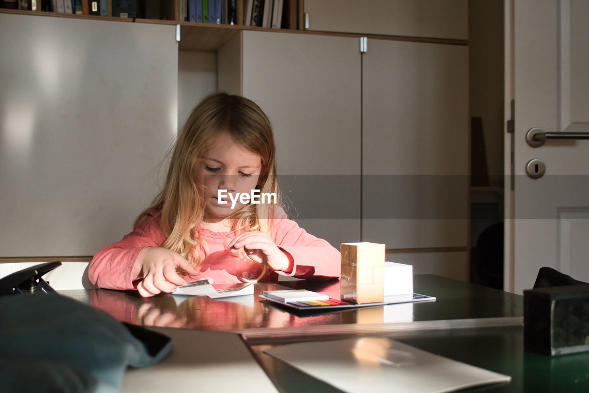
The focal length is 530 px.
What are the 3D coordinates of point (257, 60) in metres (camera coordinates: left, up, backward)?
(0.16, 0.58, -2.29)

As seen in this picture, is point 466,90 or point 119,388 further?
point 466,90

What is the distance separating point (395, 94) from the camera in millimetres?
2460

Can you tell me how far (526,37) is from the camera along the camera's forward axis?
6.31ft

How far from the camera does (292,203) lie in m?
2.35

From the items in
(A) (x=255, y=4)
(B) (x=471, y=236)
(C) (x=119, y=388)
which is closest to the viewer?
(C) (x=119, y=388)

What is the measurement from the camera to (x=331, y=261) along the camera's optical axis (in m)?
1.20

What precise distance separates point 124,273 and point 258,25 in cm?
163

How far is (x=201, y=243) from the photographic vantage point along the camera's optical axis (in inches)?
54.6

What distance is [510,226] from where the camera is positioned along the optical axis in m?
1.92

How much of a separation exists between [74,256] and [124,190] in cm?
34

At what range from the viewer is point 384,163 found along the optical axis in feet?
8.05

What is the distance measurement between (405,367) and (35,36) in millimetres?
2110

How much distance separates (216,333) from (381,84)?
2.00m

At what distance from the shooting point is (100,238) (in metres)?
2.17

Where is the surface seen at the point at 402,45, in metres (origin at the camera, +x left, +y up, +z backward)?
(-0.50, 0.69, -2.46)

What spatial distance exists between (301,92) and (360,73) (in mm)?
290

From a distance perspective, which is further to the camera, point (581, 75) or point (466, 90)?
point (466, 90)

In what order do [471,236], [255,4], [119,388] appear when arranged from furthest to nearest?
1. [471,236]
2. [255,4]
3. [119,388]

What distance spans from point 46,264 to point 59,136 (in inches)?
56.7

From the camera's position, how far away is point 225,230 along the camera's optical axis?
1.47 metres

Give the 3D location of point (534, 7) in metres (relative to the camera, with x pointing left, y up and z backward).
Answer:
(-0.86, 0.68, -1.92)

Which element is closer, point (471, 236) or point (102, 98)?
point (102, 98)
